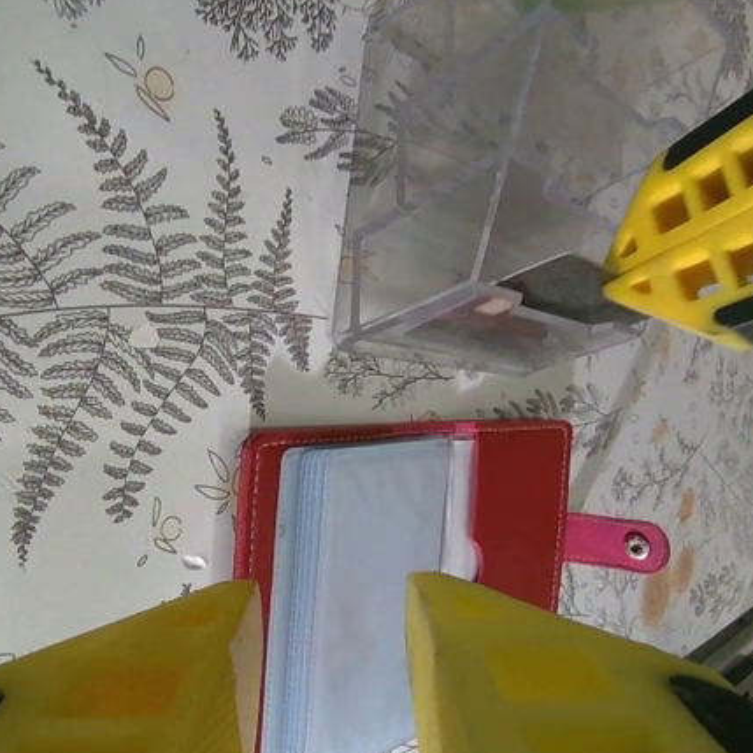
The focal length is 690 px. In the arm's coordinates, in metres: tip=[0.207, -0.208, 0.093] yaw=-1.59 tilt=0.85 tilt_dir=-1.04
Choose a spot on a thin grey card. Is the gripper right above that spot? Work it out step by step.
Thin grey card: pixel (553, 288)
Going straight down, the gripper lands at: (84, 504)
Error right in the image ≈ 0.107 m
Error up in the image ≈ 0.047 m
Image right, in the arm's axes = (cos(yaw), sin(yaw)) = (cos(-1.59), sin(-1.59)) = (-0.019, -1.000)
Image up, in the arm's axes = (-sin(yaw), cos(yaw)) = (1.000, -0.019)
Move = error right * image right + error up * image up = 0.107 * (-0.019, -1.000) + 0.047 * (1.000, -0.019) = (0.045, -0.108) m
Goal = tip + move = (0.207, -0.208) + (0.045, -0.108) = (0.252, -0.316) m
Distance to move = sqrt(0.045^2 + (-0.108)^2) = 0.117 m
Lined up (within 0.02 m)? 0.117 >= 0.02, so no
